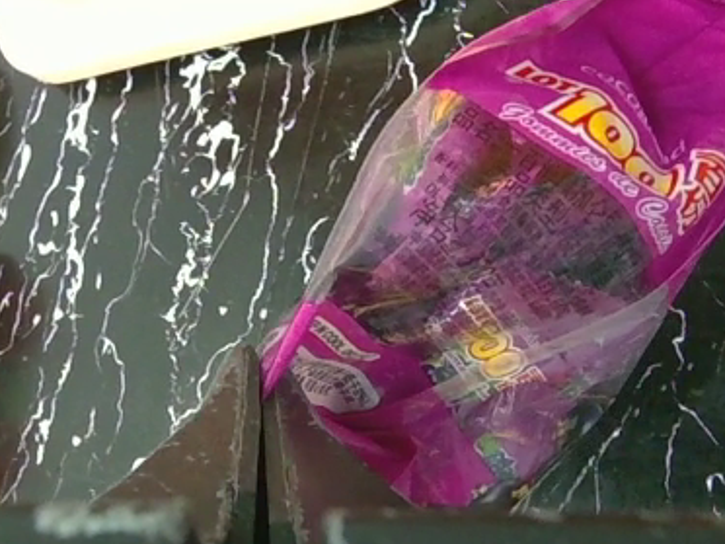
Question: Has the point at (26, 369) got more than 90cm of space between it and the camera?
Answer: No.

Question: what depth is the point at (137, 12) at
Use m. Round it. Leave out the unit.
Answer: 0.45

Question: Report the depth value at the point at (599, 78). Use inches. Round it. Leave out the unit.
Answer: 7

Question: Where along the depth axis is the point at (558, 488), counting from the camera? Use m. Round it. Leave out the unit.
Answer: 0.30

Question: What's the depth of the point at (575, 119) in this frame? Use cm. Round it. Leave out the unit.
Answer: 16

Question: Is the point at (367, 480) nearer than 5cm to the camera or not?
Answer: No.

